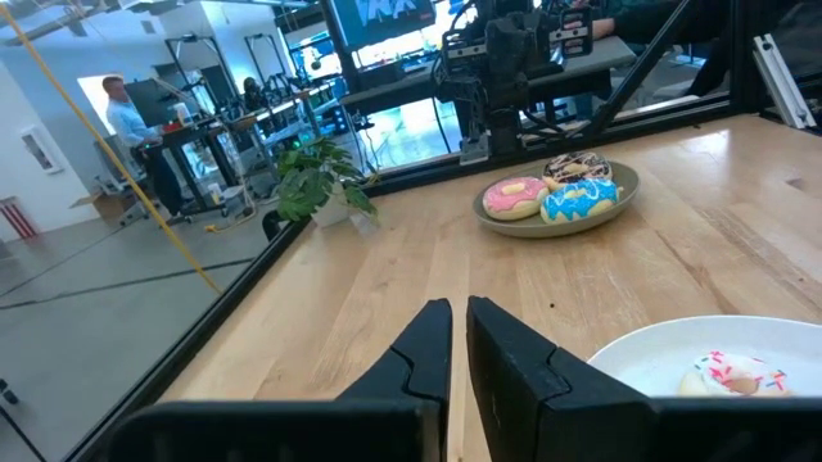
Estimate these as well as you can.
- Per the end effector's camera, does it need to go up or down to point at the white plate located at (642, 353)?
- down
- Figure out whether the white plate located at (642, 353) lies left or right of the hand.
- right
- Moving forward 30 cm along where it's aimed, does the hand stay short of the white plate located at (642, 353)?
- no
